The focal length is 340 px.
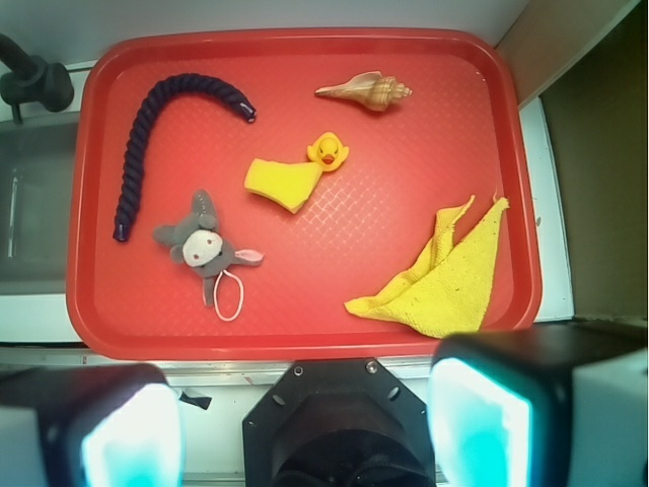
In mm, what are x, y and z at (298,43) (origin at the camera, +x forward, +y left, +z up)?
(327, 10, 206)

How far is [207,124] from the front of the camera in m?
0.325

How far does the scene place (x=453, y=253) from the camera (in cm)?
28.6

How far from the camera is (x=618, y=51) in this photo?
0.813 feet

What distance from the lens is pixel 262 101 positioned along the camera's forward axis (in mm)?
329

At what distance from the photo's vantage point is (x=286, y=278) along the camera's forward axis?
312 mm

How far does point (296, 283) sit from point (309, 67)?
218 millimetres

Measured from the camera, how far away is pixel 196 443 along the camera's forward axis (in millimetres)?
298

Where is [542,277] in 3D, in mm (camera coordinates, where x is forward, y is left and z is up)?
(309, -224, -28)

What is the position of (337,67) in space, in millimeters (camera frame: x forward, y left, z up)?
(335, -29, 184)

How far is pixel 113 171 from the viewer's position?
319mm

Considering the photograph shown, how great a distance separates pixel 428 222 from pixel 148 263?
0.269 meters

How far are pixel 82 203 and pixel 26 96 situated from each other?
0.125 metres

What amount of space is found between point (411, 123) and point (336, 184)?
0.328ft

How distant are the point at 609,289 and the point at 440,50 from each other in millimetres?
290

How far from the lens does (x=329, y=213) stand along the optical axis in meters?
0.319

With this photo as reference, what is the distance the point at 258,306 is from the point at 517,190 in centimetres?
27.5

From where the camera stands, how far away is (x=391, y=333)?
12.06 inches
